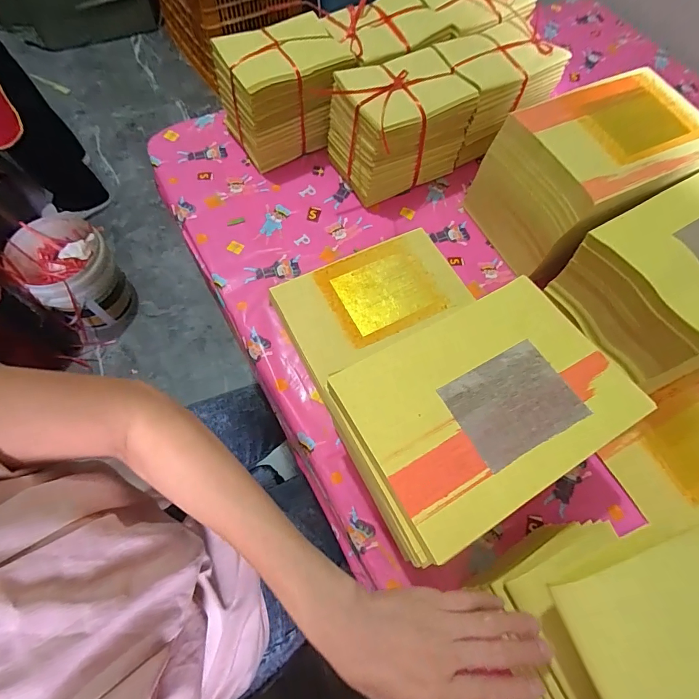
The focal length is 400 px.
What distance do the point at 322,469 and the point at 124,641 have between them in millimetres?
239

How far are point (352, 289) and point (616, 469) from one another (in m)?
0.371

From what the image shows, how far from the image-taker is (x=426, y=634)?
297 mm

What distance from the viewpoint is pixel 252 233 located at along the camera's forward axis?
57.5cm

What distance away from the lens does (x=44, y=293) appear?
3.541 feet

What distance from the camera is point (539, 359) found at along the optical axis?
0.362 m

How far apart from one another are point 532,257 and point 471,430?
30.8 cm

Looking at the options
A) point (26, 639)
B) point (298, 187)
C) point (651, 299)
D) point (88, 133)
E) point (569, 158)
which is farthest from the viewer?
point (88, 133)

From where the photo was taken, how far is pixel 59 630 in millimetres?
199

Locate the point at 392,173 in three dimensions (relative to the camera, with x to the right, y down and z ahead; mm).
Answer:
(60, -247, 566)

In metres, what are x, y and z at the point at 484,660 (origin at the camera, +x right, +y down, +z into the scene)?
(0.097, 0.222, 0.289)

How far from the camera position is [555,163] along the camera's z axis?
1.441ft

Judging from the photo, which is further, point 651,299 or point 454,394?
point 651,299

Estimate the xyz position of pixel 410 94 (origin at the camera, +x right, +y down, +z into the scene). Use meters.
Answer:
(0.080, -0.335, 0.529)

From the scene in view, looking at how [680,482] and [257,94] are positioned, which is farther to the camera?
[257,94]

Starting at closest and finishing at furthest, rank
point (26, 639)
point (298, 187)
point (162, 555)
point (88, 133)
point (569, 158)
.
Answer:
point (26, 639), point (162, 555), point (569, 158), point (298, 187), point (88, 133)

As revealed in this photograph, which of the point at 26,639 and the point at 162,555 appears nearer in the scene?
the point at 26,639

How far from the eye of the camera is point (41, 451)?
0.256 meters

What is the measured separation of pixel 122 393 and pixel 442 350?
26.3 cm

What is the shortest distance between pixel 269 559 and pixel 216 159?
22.52 inches

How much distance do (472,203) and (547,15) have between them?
21.95 inches

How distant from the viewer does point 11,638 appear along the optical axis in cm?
18.0

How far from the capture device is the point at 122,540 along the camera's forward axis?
0.874 feet
